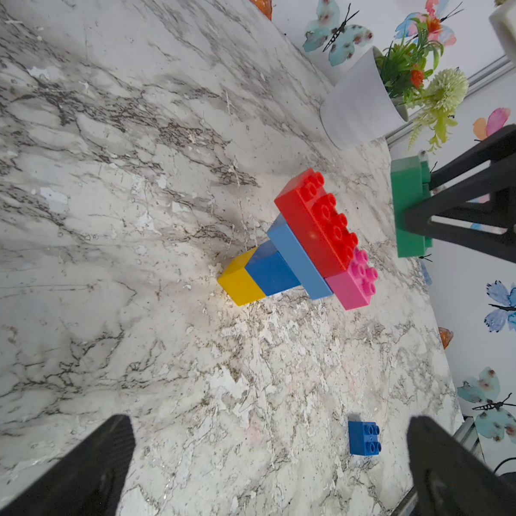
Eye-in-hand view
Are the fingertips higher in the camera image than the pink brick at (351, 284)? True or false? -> false
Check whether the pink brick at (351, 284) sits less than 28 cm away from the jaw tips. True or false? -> true
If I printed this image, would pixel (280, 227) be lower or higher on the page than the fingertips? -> higher
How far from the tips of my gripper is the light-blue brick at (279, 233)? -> 127 mm
